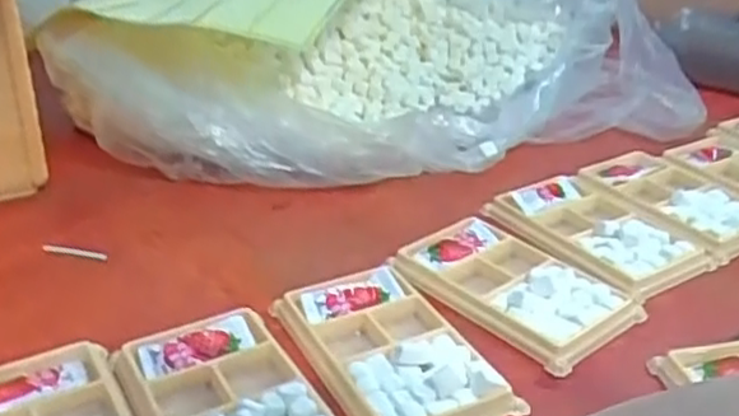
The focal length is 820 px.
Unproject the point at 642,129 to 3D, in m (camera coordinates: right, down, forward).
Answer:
(0.222, -0.064, 0.657)

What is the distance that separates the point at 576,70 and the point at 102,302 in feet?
1.494

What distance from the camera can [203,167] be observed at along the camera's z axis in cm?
57.7

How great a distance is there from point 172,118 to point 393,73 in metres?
0.222

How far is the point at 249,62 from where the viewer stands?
632mm

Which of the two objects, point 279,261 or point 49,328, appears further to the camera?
point 279,261

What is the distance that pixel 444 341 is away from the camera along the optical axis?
421 millimetres

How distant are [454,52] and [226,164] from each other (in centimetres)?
27.6

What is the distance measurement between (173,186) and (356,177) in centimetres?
12.7

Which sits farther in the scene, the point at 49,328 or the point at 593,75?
the point at 593,75

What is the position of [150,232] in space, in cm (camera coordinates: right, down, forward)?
(-14.1, 1.6, 54.1)

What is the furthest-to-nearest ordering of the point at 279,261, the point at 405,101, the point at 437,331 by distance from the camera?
1. the point at 405,101
2. the point at 279,261
3. the point at 437,331

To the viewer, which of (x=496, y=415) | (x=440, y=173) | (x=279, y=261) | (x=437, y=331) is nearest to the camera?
(x=496, y=415)

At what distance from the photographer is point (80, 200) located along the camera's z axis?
564 mm

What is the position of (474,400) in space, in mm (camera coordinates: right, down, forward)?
(49, 90, 382)

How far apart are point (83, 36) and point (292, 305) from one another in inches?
10.36

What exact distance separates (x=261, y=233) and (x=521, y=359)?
0.196 metres

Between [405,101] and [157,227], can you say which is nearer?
[157,227]

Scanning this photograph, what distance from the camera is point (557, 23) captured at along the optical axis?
2.688 ft

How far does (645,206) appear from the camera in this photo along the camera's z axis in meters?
0.560

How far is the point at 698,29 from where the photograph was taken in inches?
32.34

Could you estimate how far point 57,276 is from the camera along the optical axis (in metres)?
0.498

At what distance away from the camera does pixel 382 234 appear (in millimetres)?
550
